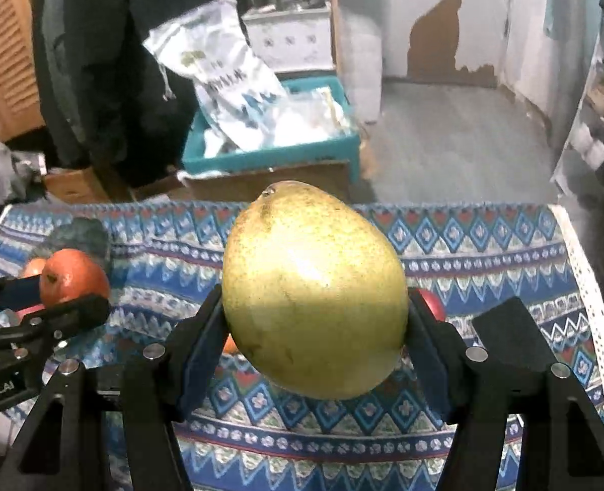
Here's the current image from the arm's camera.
**Looking at this photo, what's the depth of pixel 263,310?
A. 92 millimetres
B. 46 millimetres
C. 65 millimetres**
A.

**Looking at this photo, what's the depth of pixel 446,7?
A. 1897 millimetres
B. 1083 millimetres**
B.

**Looking at this photo, what's the depth of pixel 443,250?
A. 352 millimetres
B. 211 millimetres**
A.

**Looking at this photo, what's the depth of pixel 273,421?
A. 267 millimetres
B. 74 millimetres
C. 114 millimetres
D. 174 millimetres**
A.

**Looking at this photo, what's the depth of pixel 379,155?
A. 1069 millimetres
B. 1871 millimetres
C. 611 millimetres**
A.

**Looking at this photo, what's the depth of pixel 294,143?
A. 572 millimetres
B. 283 millimetres**
A.

